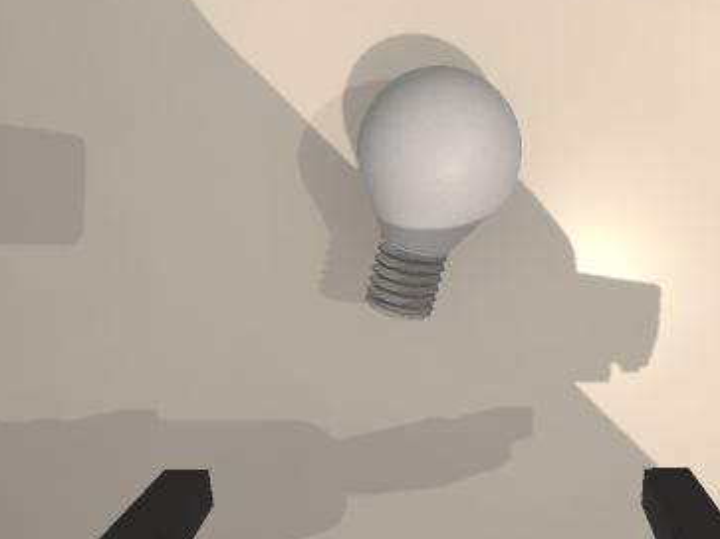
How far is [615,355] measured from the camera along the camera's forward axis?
0.160 m

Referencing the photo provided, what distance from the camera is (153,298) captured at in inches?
7.03

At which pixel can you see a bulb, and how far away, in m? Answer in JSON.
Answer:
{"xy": [431, 177], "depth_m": 0.120}

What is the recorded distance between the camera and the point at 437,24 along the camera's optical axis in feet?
0.479

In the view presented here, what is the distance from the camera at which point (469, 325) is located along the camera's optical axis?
0.165 meters

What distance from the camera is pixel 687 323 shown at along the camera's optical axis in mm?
154

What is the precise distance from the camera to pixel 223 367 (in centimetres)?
18.1

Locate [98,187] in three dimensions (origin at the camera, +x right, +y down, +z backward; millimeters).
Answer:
(-66, -22, -173)

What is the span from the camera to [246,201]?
0.547 feet

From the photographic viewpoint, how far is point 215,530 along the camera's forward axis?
19.6 cm
